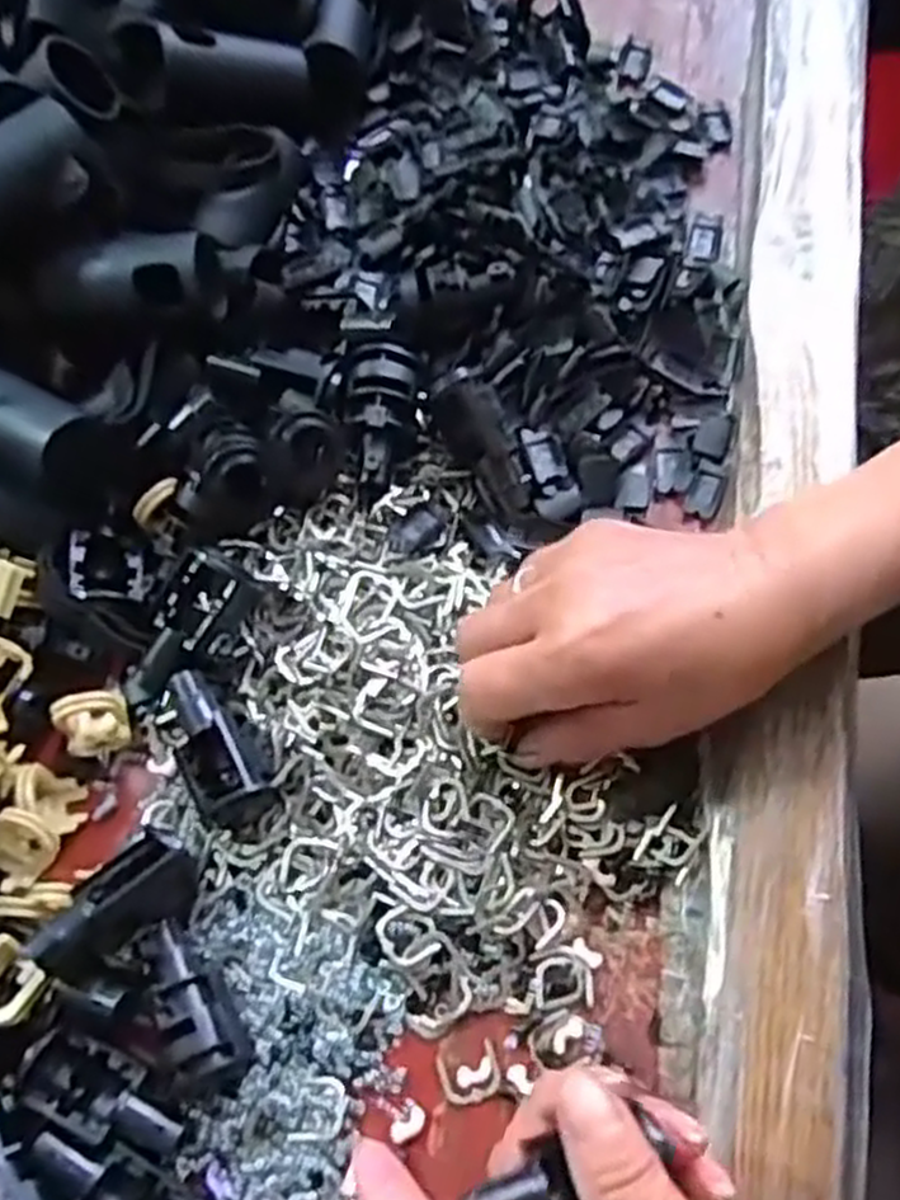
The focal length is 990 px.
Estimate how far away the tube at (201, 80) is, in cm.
39.6
